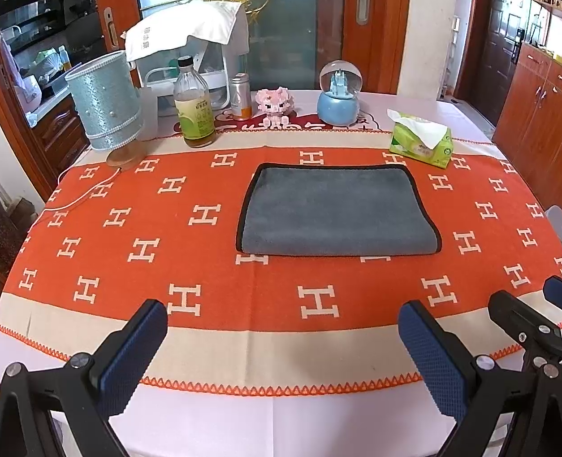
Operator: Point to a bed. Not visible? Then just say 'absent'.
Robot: absent
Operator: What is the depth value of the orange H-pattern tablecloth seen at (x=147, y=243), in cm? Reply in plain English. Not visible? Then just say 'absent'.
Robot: Close to 40.2 centimetres.
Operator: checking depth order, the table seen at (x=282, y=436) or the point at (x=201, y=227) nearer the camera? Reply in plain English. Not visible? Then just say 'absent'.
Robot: The table seen at (x=282, y=436) sits closer.
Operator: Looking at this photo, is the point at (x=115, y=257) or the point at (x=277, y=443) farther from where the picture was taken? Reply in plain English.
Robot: the point at (x=115, y=257)
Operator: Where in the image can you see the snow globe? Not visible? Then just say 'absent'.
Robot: (x=340, y=93)
